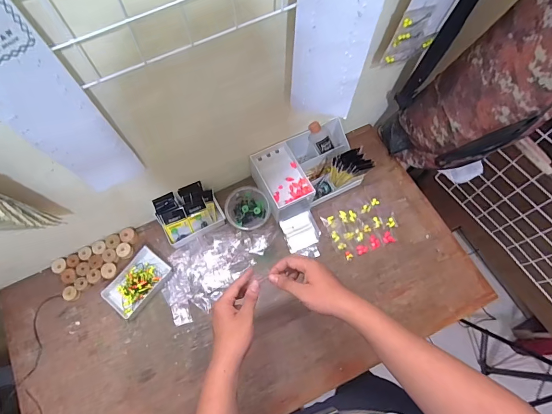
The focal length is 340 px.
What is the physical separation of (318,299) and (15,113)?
0.463 m

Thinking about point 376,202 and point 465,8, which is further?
point 376,202

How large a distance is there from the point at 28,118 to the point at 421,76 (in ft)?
2.255

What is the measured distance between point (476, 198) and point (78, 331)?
113.4 cm

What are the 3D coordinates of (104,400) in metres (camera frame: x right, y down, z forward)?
(-0.346, 0.389, 0.654)

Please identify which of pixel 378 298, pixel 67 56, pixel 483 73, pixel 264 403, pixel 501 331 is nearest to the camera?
pixel 67 56

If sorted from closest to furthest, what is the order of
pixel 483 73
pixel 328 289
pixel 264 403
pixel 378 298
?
pixel 328 289
pixel 483 73
pixel 264 403
pixel 378 298

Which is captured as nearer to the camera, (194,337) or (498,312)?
(194,337)

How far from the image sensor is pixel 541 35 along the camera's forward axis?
0.495 meters

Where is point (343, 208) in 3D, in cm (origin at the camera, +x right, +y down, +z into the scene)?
(15.4, 0.5, 81.6)

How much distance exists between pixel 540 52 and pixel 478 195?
64.1cm

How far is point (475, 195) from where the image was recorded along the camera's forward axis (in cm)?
108.1

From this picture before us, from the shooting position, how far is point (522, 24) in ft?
1.706

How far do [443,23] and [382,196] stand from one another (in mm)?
375

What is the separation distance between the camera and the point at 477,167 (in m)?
0.776

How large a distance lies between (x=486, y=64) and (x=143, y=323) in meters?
0.800

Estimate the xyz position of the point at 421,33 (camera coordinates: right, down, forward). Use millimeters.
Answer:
(236, -284, 582)

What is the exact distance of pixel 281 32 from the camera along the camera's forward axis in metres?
0.501

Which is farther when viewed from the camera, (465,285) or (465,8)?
(465,285)

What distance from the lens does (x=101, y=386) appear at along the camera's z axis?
66.1 cm

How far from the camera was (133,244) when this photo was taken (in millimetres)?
766

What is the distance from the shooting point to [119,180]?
570 mm

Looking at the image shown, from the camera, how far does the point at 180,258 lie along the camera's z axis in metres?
0.760
